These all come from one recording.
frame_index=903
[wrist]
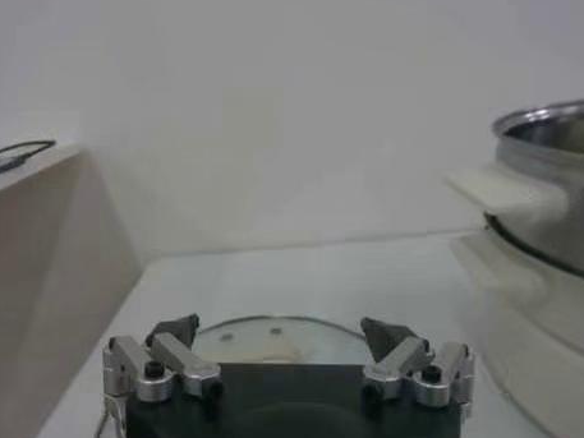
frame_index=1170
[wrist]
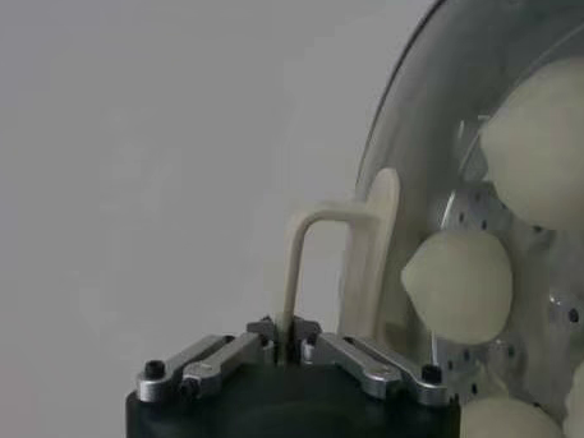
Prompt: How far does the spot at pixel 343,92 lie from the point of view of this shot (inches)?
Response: 19.2

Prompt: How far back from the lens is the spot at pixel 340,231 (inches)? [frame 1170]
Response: 20.9

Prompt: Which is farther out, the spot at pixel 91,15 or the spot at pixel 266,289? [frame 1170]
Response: spot at pixel 266,289

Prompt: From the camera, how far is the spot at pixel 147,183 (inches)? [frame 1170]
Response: 18.9

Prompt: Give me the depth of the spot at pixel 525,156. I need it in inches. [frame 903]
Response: 11.2

